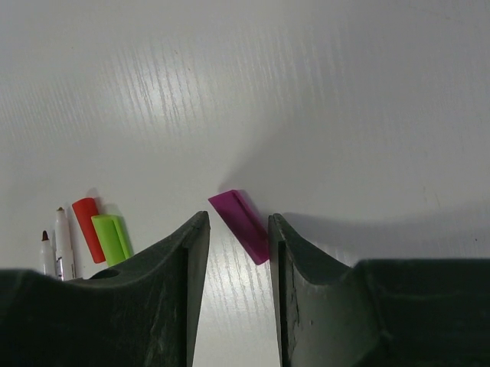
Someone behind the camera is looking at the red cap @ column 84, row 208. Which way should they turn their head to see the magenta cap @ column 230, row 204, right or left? Right
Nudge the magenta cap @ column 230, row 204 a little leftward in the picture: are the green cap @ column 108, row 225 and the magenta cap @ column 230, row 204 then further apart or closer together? Closer together
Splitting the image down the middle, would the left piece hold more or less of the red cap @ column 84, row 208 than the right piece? More
